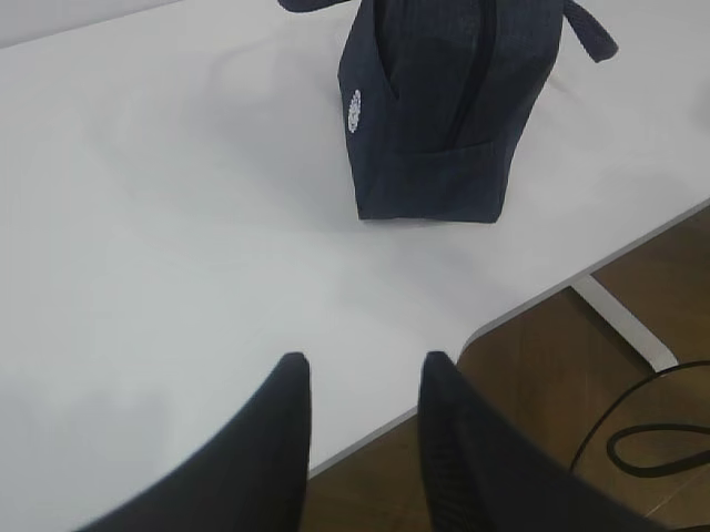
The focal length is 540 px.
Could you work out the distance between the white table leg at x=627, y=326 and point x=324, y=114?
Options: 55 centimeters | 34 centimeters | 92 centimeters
92 centimeters

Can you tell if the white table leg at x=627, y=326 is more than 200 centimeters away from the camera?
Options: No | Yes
No

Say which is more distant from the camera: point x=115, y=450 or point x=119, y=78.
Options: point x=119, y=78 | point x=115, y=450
point x=119, y=78

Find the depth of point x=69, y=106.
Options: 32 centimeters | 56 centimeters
56 centimeters

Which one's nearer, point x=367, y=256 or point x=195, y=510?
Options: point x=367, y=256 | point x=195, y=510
point x=195, y=510

